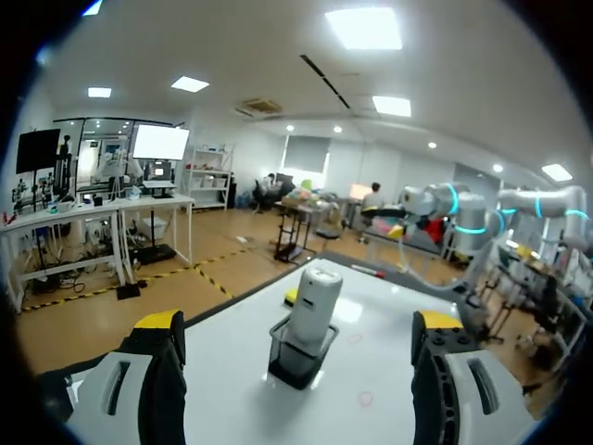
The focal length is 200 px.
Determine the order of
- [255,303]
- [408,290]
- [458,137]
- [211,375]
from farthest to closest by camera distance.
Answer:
[458,137]
[408,290]
[255,303]
[211,375]

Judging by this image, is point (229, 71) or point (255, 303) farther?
point (229, 71)

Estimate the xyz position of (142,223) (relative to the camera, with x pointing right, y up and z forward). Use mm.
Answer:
(-2443, 80, 2296)

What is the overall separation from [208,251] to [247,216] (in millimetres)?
2309

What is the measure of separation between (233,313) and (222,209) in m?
4.811

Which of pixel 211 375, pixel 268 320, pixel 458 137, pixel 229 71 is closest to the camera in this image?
pixel 211 375

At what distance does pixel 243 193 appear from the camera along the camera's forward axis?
5506 mm

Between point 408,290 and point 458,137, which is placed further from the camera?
point 458,137

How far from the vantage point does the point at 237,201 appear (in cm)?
541.7

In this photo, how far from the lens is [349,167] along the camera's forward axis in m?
4.901

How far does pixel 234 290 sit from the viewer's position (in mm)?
1709

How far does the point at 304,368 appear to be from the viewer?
0.215 metres

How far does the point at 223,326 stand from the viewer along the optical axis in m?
0.337

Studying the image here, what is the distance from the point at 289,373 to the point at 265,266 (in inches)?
84.62

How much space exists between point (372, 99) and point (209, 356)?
3512 mm

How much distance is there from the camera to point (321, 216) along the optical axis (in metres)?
3.913

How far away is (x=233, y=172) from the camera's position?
504.2cm

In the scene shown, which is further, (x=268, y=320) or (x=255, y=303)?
(x=255, y=303)

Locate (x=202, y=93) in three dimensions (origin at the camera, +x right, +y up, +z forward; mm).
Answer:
(-1978, 2730, 2872)

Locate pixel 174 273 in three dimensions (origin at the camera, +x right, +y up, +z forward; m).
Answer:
(-1.295, -0.460, 1.678)

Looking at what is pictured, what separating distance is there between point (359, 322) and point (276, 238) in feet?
9.902

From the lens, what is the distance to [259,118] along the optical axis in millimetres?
4577

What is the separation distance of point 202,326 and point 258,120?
5.402 meters
